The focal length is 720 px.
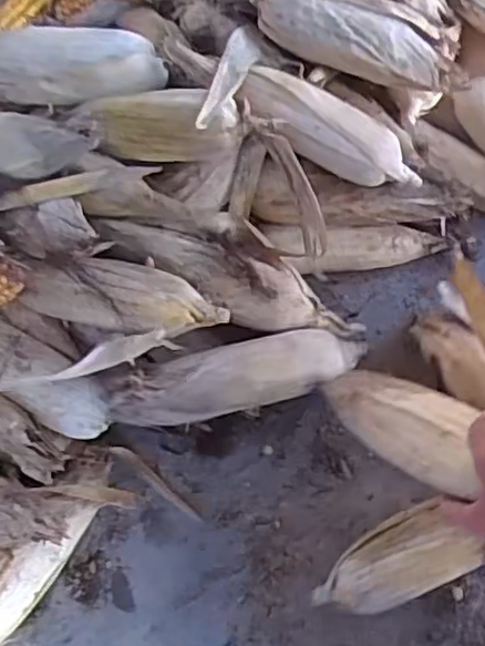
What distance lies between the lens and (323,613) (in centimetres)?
63.4

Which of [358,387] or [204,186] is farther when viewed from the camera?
[204,186]

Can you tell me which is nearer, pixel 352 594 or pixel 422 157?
pixel 352 594

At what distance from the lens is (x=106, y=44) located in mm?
680

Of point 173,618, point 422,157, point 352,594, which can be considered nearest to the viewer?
point 352,594

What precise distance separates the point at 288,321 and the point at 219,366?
0.09 m

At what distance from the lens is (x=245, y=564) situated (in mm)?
661

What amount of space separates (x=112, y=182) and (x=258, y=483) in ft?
1.02

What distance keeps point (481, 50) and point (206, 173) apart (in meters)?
0.34

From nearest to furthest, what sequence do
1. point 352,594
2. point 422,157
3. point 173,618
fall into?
point 352,594
point 173,618
point 422,157

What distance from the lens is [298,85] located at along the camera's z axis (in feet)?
2.15

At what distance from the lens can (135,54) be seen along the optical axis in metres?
0.67

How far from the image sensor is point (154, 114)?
2.094 feet

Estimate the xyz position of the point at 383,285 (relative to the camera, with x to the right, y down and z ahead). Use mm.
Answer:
(152, -40, 757)

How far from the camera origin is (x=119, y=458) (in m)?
0.71

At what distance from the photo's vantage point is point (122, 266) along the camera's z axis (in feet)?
2.15

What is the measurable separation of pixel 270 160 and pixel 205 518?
35.0 centimetres

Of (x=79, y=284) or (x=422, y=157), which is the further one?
(x=422, y=157)

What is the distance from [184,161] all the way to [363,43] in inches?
7.84

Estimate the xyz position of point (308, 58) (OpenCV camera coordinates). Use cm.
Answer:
(6.6, -25.9, 71.1)

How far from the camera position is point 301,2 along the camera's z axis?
2.212 ft

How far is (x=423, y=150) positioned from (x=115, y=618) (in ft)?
1.76

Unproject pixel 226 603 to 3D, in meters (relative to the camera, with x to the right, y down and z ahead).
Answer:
(-0.014, 0.256, 0.650)
